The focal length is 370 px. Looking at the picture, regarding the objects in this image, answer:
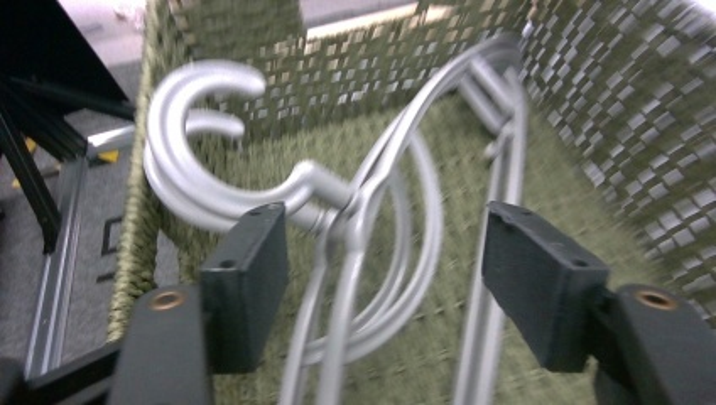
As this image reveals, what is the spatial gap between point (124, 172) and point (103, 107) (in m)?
0.20

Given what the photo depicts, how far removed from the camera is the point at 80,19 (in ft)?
5.14

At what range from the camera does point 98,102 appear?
3.507 feet

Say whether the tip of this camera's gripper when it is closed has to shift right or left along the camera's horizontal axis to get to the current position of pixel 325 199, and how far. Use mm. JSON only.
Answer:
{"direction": "left", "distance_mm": 24}

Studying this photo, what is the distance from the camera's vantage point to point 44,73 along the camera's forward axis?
3.221 ft

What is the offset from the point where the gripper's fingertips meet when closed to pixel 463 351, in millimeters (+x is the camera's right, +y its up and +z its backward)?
(48, -75, -88)

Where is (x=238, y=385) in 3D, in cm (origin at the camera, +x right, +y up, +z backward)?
(-6.6, -10.2, -20.3)

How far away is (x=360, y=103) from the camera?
0.30m

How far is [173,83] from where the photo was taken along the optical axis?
0.503 ft

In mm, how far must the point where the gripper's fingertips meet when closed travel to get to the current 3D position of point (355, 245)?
54

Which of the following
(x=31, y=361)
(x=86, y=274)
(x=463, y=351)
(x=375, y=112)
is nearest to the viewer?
(x=463, y=351)

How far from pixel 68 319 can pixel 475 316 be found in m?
1.02

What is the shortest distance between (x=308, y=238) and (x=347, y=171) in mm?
61

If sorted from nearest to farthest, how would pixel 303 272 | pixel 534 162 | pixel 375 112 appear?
pixel 303 272
pixel 534 162
pixel 375 112

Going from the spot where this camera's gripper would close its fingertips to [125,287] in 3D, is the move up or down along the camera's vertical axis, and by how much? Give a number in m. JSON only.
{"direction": "down", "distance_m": 0.021}

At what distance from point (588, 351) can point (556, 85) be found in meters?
0.24

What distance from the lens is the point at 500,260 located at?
0.308ft

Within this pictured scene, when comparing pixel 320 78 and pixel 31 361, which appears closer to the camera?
pixel 320 78

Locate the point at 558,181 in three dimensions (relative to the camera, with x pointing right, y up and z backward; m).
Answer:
(0.137, 0.015, -0.251)

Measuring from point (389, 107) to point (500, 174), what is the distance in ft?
0.35

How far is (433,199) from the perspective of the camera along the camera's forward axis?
19.1 cm

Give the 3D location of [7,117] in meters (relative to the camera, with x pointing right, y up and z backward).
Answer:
(-0.868, 0.213, -0.903)

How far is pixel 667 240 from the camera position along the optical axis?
20.6 cm

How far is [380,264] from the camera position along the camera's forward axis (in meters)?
0.24

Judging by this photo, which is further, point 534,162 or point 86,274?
point 86,274

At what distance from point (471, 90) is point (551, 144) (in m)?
0.07

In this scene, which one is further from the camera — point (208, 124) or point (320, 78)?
point (320, 78)
